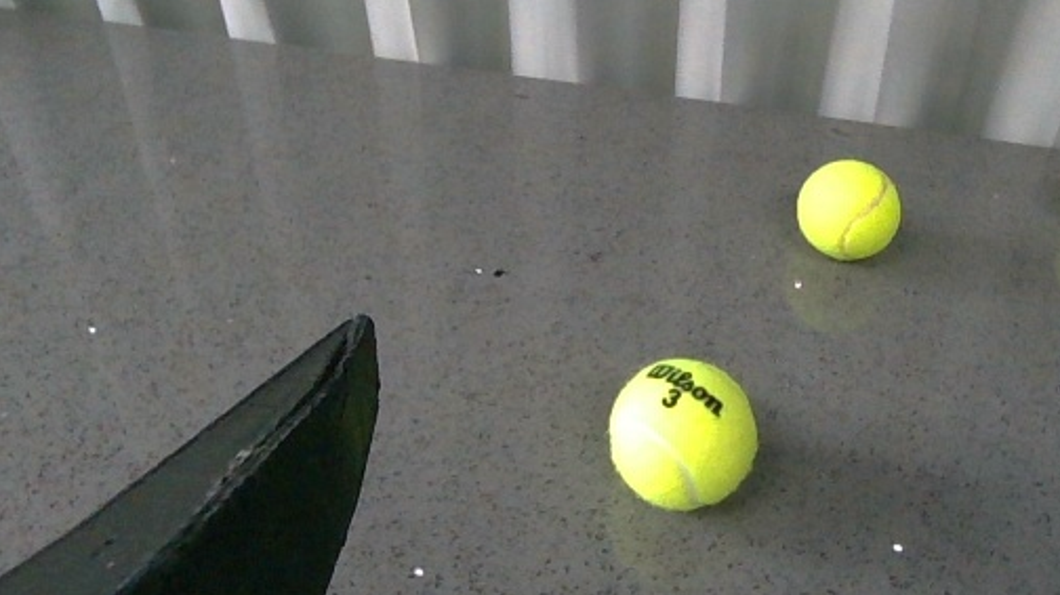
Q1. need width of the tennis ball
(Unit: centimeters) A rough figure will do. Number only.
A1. 7

